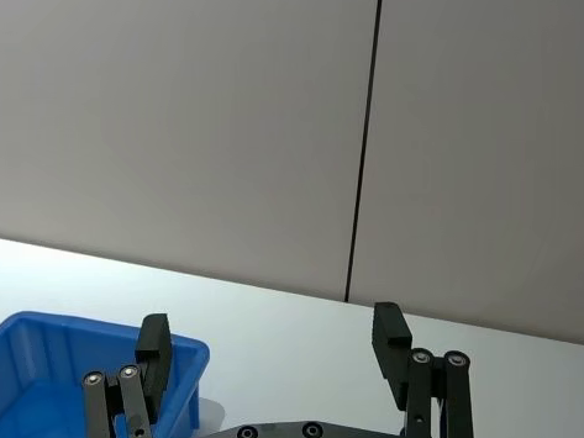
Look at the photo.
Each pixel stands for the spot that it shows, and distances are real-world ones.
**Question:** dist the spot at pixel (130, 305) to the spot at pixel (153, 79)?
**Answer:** 255 mm

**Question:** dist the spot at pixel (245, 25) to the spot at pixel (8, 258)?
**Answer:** 426 mm

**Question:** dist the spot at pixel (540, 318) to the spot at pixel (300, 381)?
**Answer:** 268 mm

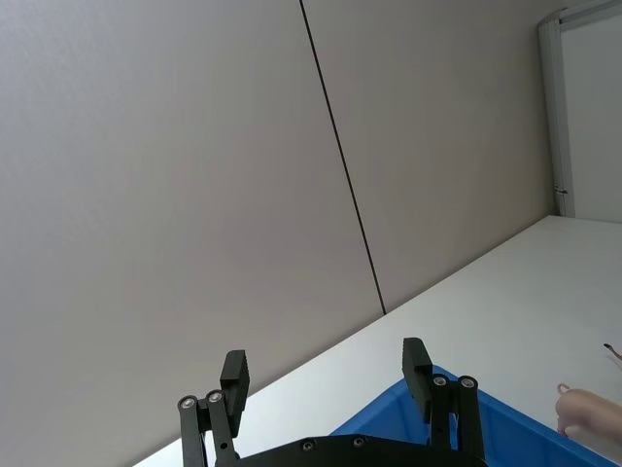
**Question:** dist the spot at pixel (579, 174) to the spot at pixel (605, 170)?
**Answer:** 42 mm

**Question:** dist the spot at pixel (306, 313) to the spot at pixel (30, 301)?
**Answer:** 326 mm

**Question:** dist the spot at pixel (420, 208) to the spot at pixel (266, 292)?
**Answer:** 277 mm

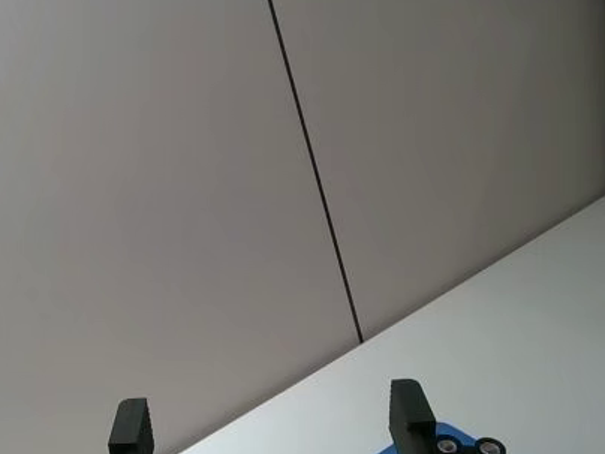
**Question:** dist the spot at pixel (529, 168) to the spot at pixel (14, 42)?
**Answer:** 561 mm

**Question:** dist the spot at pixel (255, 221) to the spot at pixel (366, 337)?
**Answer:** 187 mm

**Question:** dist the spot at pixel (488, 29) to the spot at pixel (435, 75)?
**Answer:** 86 mm

